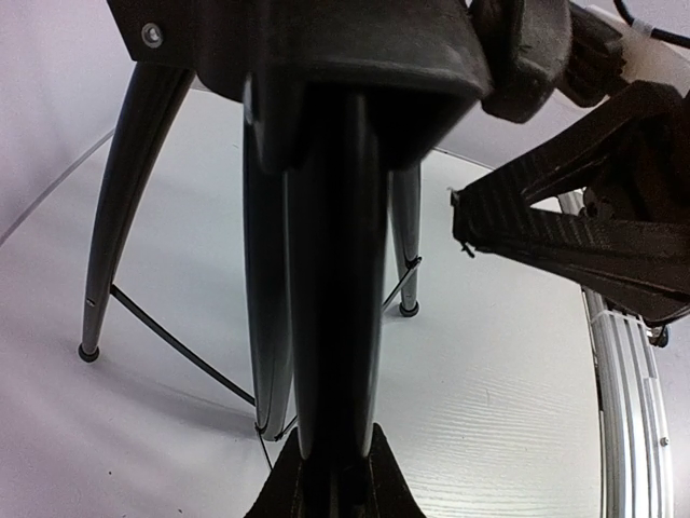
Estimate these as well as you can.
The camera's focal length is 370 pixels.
Taking the spot at pixel (608, 297) as the reference, the spot at pixel (104, 244) is farther away by 0.033 metres.
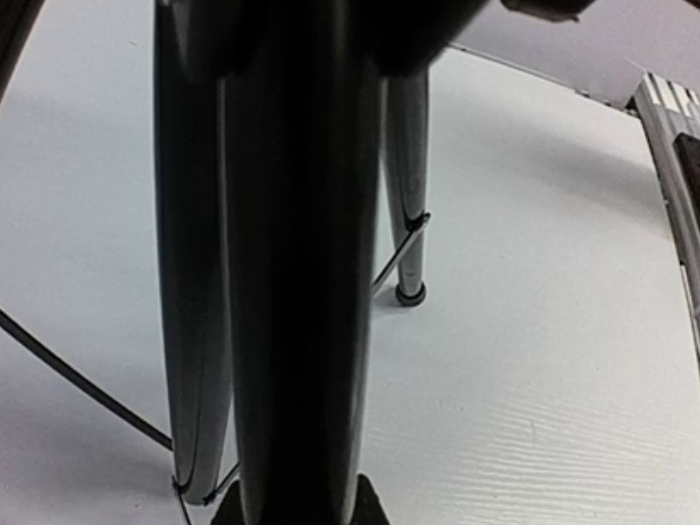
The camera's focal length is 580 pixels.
Taking the spot at pixel (446, 434) as the reference, the spot at pixel (614, 309) is farther away by 0.083 metres.
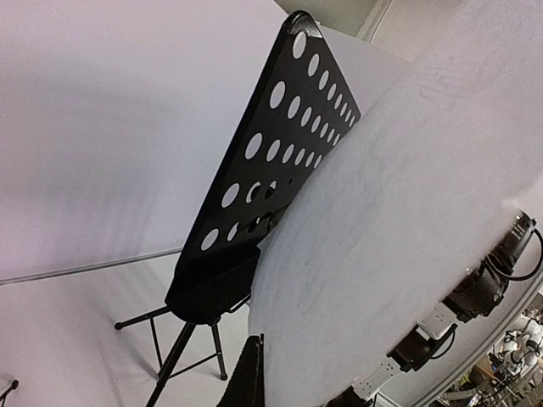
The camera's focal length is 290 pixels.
Taking the spot at pixel (232, 300) as the reference, the spot at pixel (461, 382) is farther away by 2.008 metres.
